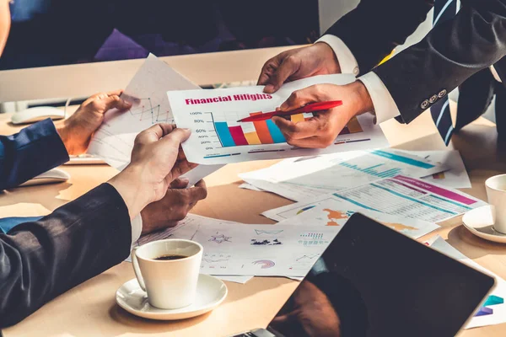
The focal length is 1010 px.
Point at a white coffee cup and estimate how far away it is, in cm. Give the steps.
Location: (168, 271)
Edge pixels: (157, 241), (180, 307)
Apparent size = sqrt((180 - 157)**2 + (307 - 241)**2) = 70 px
True size ~ 8.0 cm
Distance = focal length * true size / apparent size = 1010 * 8.0 / 70 = 115.4 cm
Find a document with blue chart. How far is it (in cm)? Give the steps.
Location: (260, 133)
Edge pixels: (175, 121), (379, 128)
Apparent size = sqrt((379 - 175)**2 + (128 - 121)**2) = 204 px
True size ~ 29.0 cm
Distance = focal length * true size / apparent size = 1010 * 29.0 / 204 = 143.6 cm
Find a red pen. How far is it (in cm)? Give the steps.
Location: (294, 112)
Edge pixels: (237, 120), (341, 102)
Apparent size = sqrt((341 - 237)**2 + (120 - 102)**2) = 106 px
True size ~ 14.9 cm
Distance = focal length * true size / apparent size = 1010 * 14.9 / 106 = 142.0 cm
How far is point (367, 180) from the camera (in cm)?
157.9
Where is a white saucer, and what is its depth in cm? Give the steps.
Location: (200, 307)
Edge pixels: (118, 303), (226, 296)
Apparent size = sqrt((226 - 118)**2 + (303 - 296)**2) = 108 px
True size ~ 12.8 cm
Distance = focal length * true size / apparent size = 1010 * 12.8 / 108 = 119.7 cm
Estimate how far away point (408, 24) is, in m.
1.714
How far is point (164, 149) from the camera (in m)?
1.331
